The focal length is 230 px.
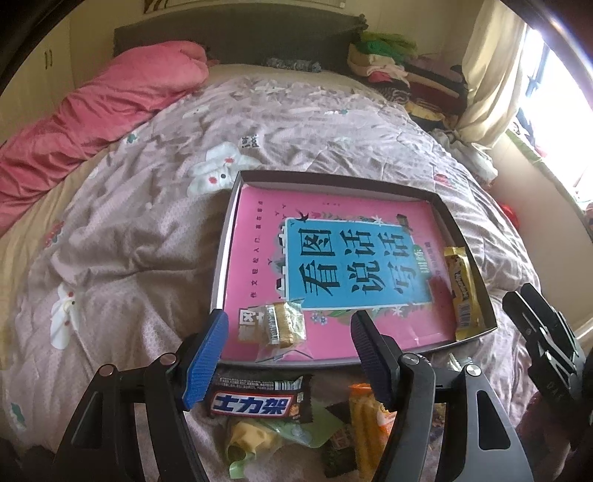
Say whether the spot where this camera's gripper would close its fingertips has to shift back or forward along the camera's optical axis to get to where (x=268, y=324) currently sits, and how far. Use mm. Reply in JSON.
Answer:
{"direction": "forward", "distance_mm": 31}

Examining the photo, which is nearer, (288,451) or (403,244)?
(288,451)

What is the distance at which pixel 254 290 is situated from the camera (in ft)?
0.696

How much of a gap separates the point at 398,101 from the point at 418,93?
10.37 inches

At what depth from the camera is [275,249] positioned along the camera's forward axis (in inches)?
9.54

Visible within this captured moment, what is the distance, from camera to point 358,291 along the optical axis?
0.222 metres

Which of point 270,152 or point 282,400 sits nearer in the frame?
point 282,400

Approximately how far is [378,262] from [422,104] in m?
1.685

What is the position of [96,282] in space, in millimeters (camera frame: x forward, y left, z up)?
(183, 216, -31)

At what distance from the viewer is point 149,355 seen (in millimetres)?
138

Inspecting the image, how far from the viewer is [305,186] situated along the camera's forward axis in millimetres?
295

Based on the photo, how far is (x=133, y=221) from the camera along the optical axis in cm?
20.9

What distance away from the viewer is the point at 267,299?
0.208 m

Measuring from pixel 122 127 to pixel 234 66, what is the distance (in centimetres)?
124.5

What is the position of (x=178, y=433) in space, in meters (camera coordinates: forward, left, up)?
(0.041, 0.030, -0.047)

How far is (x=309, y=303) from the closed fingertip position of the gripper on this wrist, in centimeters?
8.2

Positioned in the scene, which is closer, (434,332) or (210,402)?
(210,402)

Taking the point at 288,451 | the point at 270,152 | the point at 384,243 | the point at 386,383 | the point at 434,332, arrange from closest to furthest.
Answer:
the point at 386,383 → the point at 288,451 → the point at 434,332 → the point at 384,243 → the point at 270,152

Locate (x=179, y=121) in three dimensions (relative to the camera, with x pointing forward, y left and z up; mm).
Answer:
(436, 270, 318)

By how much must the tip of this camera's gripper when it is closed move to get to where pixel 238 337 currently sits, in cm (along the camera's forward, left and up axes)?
(5.3, 4.6, -3.7)

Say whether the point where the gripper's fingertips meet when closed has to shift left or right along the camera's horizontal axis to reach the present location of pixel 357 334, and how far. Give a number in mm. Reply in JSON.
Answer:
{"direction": "right", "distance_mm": 33}

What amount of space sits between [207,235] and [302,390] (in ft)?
0.582

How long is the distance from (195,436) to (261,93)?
0.818 m

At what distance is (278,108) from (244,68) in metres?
1.057

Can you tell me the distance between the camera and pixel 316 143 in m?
0.418

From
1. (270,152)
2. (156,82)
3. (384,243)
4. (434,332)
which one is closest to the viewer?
(434,332)

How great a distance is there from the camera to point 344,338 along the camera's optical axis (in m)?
0.192
